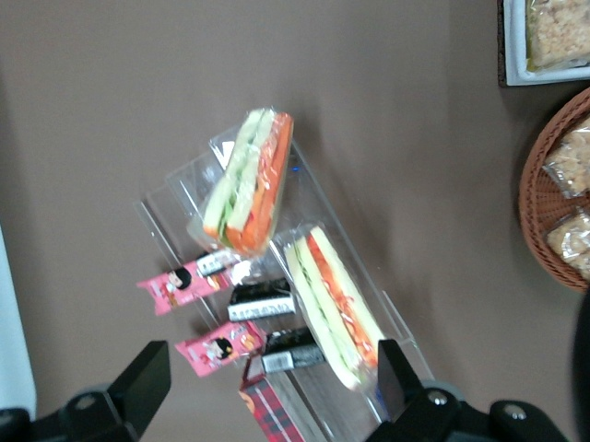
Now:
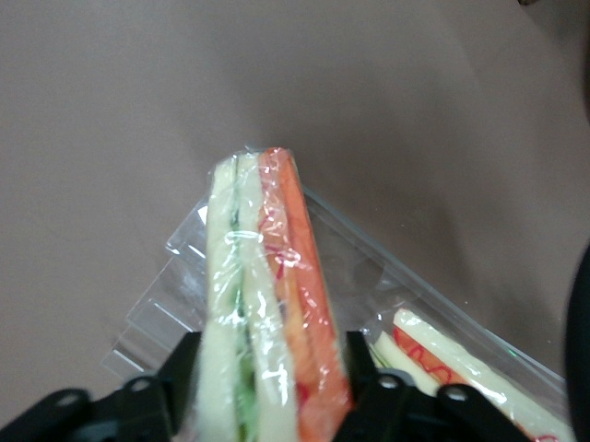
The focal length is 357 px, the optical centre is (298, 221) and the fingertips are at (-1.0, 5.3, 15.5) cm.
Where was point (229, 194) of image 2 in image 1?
[253, 127]
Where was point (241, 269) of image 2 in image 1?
[245, 161]
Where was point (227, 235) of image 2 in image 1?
[245, 145]
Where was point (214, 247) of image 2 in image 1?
[237, 148]
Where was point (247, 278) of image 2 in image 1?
[247, 166]
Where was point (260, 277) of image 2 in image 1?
[252, 168]
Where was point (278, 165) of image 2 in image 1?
[283, 123]
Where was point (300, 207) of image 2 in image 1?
[284, 147]
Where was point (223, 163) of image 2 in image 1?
[256, 110]
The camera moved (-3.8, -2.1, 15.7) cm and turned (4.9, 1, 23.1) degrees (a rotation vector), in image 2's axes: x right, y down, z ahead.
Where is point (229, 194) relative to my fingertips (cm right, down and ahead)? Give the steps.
Match in image 1: (253, 127)
Lens distortion: small
Corrected for the turn = (253, 127) rotated by (-4.9, -1, -23.1) degrees = (221, 184)
Shift in y = 184 - 194 = -10 px
Pixels from centre = 184 - 221 = -37 px
Depth = (focal length * move down - pixels from centre * move ahead) / shift = (357 * (-2.1) - (-37) * 15.7) / (-10) = (-749.7 - (-580.9)) / (-10) = -168.8 / (-10) = 16.9 cm
Right of the camera = (x - centre x) * depth / focal length = (229 - 298) * 16.9 / 357 = -3.3 cm
Down from the camera = (y - centre y) * depth / focal length = (194 - 221) * 16.9 / 357 = -1.3 cm
From the fingertips = (right, down, depth) - fingertips = (-3.3, -1.3, 16.9) - (-1.0, 5.3, 15.5) = (-2.3, -6.6, 1.4) cm
Between the fingers? no
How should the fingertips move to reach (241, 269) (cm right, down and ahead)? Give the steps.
Match in image 1: (245, 161)
Lens distortion: small
Corrected for the turn = (245, 161) rotated by (-4.9, -1, -23.1) degrees = (226, 218)
Shift in y = 218 - 269 = -51 px
Pixels from centre = 218 - 221 = -3 px
Depth = (focal length * move down - pixels from centre * move ahead) / shift = (357 * (-2.1) - (-3) * 15.7) / (-51) = (-749.7 - (-47.1)) / (-51) = -702.6 / (-51) = 13.8 cm
Right of the camera = (x - centre x) * depth / focal length = (241 - 298) * 13.8 / 357 = -2.2 cm
Down from the camera = (y - centre y) * depth / focal length = (269 - 221) * 13.8 / 357 = 1.9 cm
From the fingertips = (right, down, depth) - fingertips = (-2.2, 1.9, 13.8) - (-1.0, 5.3, 15.5) = (-1.2, -3.4, -1.7) cm
Between the fingers? no
